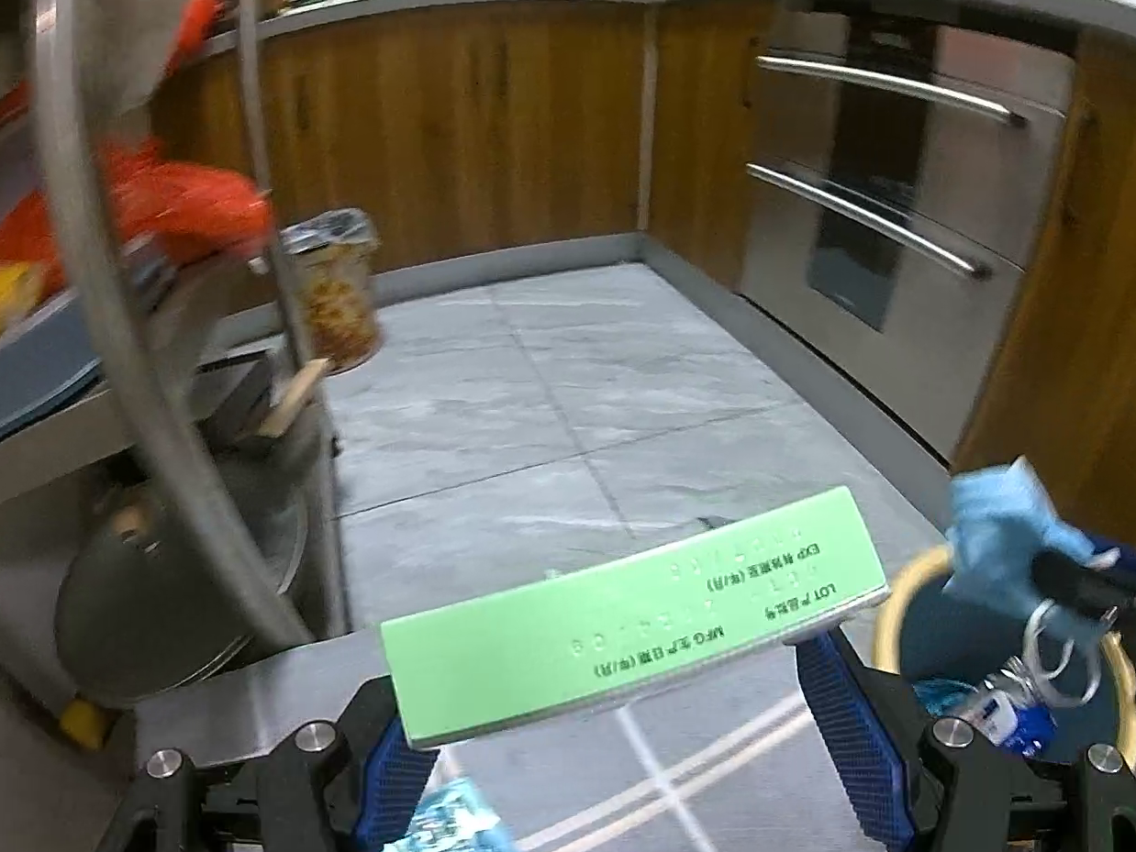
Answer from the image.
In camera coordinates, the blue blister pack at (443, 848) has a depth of 26.6 cm.
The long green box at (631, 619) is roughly 1.9 cm across.
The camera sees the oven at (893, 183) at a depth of 67.1 cm.
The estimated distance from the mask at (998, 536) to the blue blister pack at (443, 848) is 32.1 cm.
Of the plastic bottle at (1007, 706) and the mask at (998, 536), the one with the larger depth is the plastic bottle.
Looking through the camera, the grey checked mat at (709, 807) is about 29.9 cm away.
